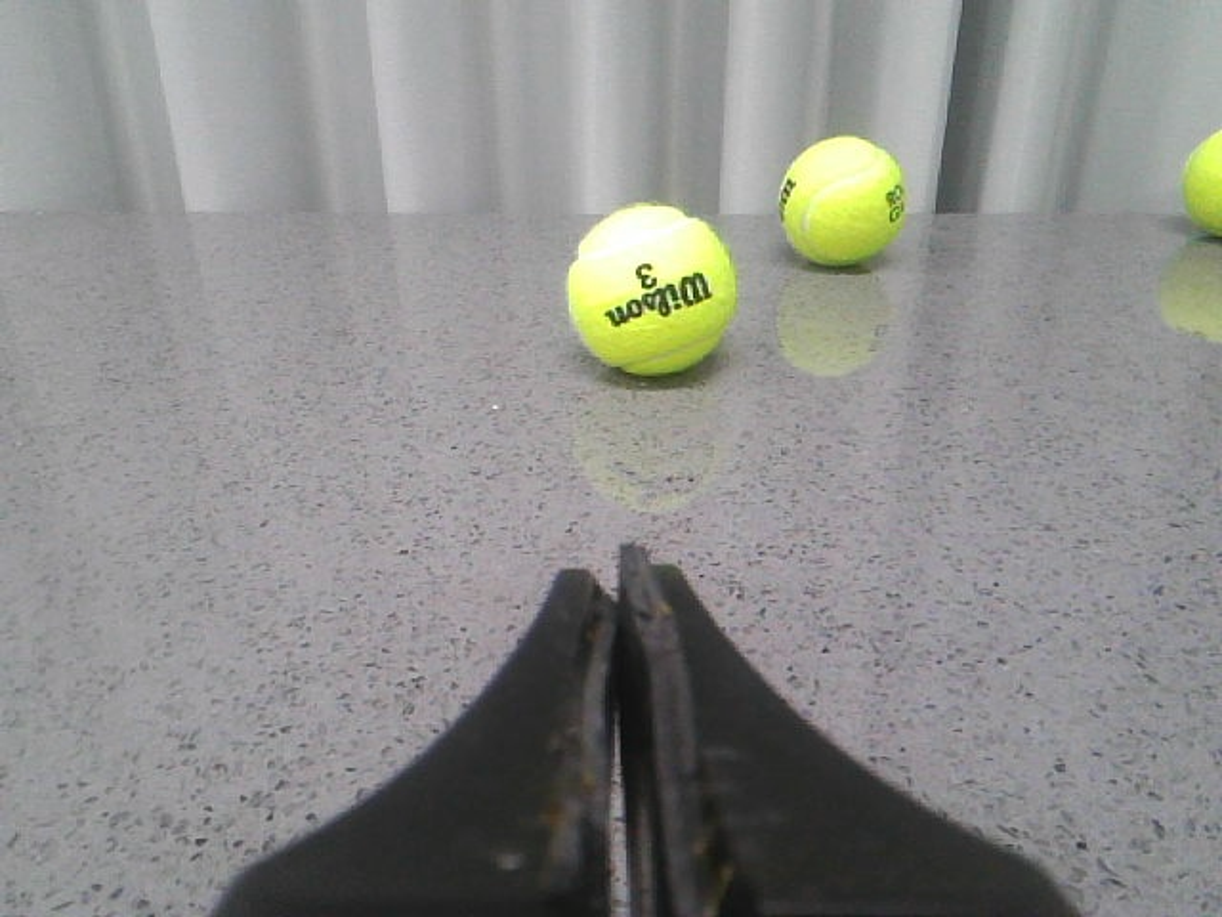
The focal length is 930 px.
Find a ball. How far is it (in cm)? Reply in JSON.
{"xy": [652, 276], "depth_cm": 34.8}
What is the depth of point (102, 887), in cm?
17.3
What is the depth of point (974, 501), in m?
0.290
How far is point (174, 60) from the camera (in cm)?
59.6
